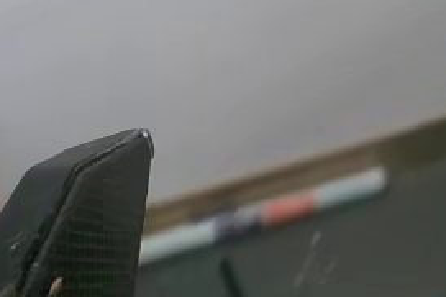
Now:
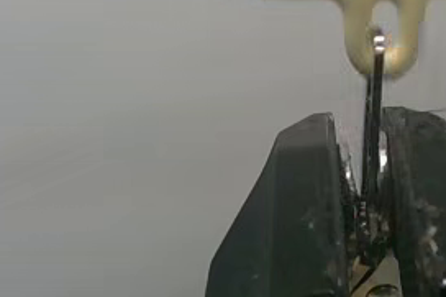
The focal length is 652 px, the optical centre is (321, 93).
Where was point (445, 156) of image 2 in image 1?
on the gripper
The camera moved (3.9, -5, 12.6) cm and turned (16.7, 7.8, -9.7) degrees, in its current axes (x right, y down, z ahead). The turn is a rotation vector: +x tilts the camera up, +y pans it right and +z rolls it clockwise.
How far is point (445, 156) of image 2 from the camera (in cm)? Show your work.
Match in image 1: it moves with the camera, so can't triangulate
Estimated depth: about 8.4 cm
